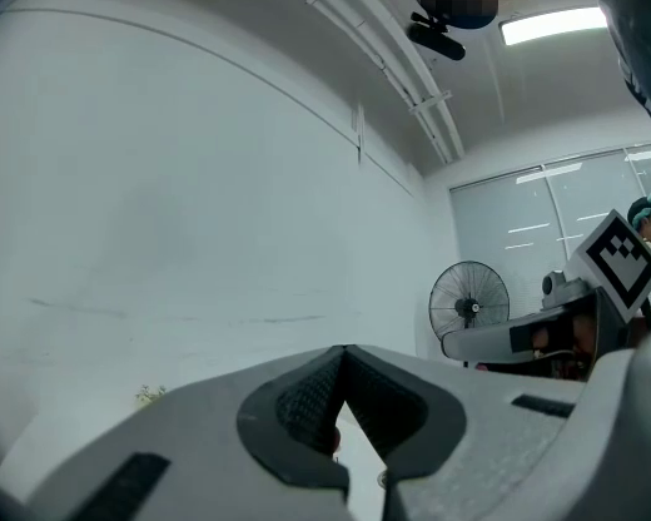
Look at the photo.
Measured from the camera, the surface at <470, 217> is one hundred sixty-nine centimetres away.
The camera's distance to the surface at <403, 125> comes out to two hundred four centimetres.
Of the two, the surface at <378, 129> and the surface at <296, 286>, the farther is the surface at <378, 129>.
Taking depth into account, the surface at <403, 125> and the surface at <210, 375> are two hundred ninety-seven centimetres apart.
The range from the camera to the surface at <515, 301> is one hundred twenty-eight centimetres.
The 3D distance between the surface at <246, 125> and the surface at <378, 129> comes to one hundred thirty-eight centimetres.
From the lens, the surface at <246, 125> is about sixty-six centimetres away.
From where the picture was taken, the surface at <210, 375> is about forty-nine centimetres away.
